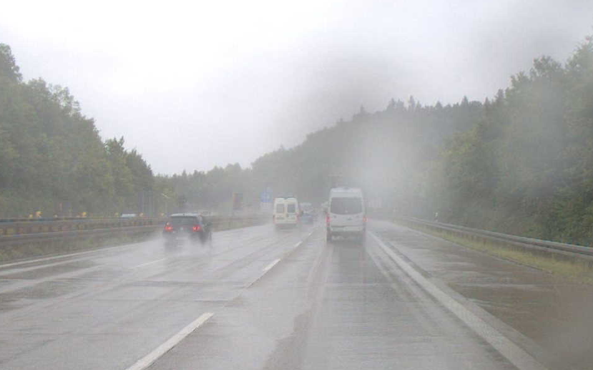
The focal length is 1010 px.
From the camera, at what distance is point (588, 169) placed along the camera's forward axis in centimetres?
4407

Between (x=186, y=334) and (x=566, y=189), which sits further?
(x=566, y=189)

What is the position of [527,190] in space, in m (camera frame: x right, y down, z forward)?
(12.70, 0.29, 54.70)

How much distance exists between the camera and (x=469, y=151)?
255ft

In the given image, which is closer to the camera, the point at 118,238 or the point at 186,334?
the point at 186,334

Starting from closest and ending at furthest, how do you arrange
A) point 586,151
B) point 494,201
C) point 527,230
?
1. point 586,151
2. point 527,230
3. point 494,201

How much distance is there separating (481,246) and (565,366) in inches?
1233

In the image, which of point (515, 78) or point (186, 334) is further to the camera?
point (515, 78)

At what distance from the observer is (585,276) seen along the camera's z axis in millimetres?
23285

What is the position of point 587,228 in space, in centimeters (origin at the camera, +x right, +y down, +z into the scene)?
(1234, 173, 4220)

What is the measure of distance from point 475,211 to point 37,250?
4588 centimetres

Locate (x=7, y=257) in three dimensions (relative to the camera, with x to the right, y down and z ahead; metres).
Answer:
(-8.98, 2.15, 31.86)

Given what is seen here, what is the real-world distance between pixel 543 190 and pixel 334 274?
461 inches

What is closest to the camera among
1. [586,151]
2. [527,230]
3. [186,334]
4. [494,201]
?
[186,334]

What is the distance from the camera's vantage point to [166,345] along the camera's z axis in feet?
38.6

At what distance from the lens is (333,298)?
49.2m

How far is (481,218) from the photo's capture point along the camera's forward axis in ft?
230

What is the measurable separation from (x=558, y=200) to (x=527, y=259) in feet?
54.9

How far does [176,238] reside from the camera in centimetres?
4059

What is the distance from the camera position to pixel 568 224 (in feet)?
145

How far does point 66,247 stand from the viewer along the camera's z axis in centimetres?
3870

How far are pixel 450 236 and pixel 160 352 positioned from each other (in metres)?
43.6

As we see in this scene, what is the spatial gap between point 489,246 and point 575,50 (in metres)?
13.3
